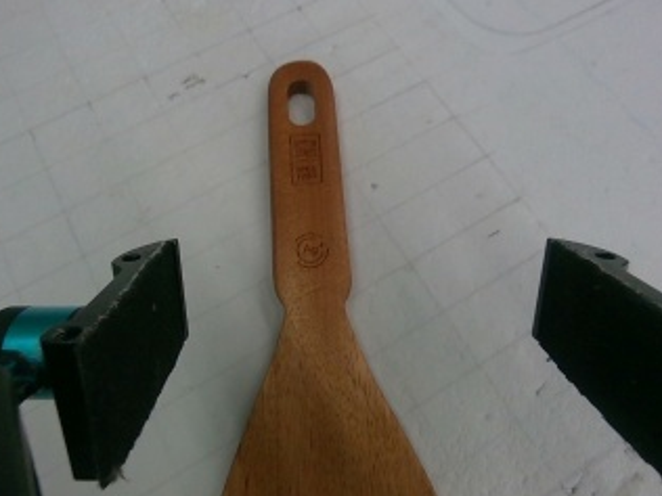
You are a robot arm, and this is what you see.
The camera sees the spot at pixel <40, 57> at a depth of 17.3 centimetres.
The camera sees the spot at pixel <434, 178> at a depth of 16.5 centimetres.
The camera sees the spot at pixel <568, 398> at a depth of 14.2 centimetres.
The camera sees the spot at pixel <156, 287> at a depth of 8.2 centimetres.
The camera sees the spot at pixel <72, 210> at a depth of 15.4 centimetres.
The camera sees the spot at pixel <309, 281> at a depth of 14.4 centimetres.
Relative to the camera, the spot at pixel <162, 233> sits at a depth of 15.2 centimetres.
The spot at pixel <309, 281> and the spot at pixel <434, 178> sit about 6.0 centimetres from each other.
